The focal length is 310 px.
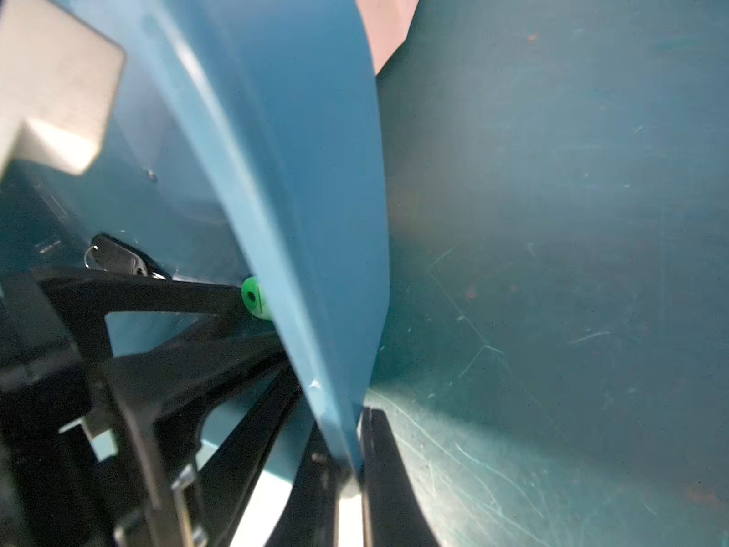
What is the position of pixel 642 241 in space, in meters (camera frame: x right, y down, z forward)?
(0.112, -0.012, 0.136)

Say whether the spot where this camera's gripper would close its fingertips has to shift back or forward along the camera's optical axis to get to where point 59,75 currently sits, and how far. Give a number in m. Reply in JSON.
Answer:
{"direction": "back", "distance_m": 0.036}

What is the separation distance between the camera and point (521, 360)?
13.7 cm

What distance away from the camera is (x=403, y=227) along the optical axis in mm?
157

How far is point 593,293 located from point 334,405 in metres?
0.122

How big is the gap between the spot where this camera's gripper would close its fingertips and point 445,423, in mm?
59

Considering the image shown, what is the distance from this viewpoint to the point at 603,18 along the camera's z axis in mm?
155

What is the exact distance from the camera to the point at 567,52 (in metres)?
0.155

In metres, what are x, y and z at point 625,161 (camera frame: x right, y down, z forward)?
(0.111, -0.045, 0.142)

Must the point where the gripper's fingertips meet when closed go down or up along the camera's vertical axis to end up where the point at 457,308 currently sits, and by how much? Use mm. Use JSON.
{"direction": "up", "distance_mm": 34}

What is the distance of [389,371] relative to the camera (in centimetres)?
14.7

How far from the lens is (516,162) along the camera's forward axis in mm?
152

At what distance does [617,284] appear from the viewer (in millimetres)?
135

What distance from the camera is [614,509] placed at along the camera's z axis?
0.123 m

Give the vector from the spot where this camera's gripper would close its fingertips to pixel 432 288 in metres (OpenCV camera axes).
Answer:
(0.036, -0.042, 0.053)

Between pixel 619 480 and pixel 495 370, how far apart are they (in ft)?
0.169

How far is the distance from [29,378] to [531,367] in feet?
0.540

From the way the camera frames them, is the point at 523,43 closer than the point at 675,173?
No

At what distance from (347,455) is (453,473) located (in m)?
0.082

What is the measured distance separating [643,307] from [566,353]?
0.107ft

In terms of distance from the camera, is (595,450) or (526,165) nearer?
(595,450)

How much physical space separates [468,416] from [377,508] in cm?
8.4

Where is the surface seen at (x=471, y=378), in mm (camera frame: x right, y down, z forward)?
(45, 42, 139)

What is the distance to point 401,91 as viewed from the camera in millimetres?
170
